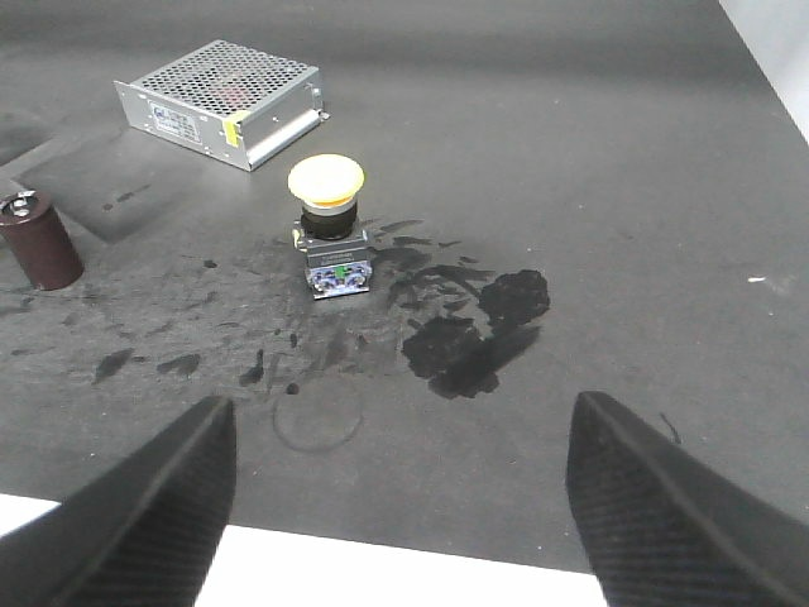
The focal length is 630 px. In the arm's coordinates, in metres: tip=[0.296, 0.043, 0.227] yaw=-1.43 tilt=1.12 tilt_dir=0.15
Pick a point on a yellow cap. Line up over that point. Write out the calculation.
Yellow cap: at (326, 180)
Going straight down, the gripper lands: below the picture
Offset right in the picture ≈ -0.040 m
Offset up in the picture ≈ 0.197 m
Picture right, in the arm's axes = (cos(yaw), sin(yaw)) = (cos(-1.43), sin(-1.43)) = (0.140, -0.990)
Picture up, in the arm's axes = (-sin(yaw), cos(yaw)) = (0.990, 0.140)
Move = offset right * picture right + offset up * picture up = -0.040 * (0.140, -0.990) + 0.197 * (0.990, 0.140) = (0.189, 0.067) m
New position = tip + move = (0.296, 0.043) + (0.189, 0.067) = (0.485, 0.110) m
Length of the move = sqrt(0.189^2 + 0.067^2) = 0.201 m
Already lined up (within 0.02 m)? 0.201 >= 0.02, so no
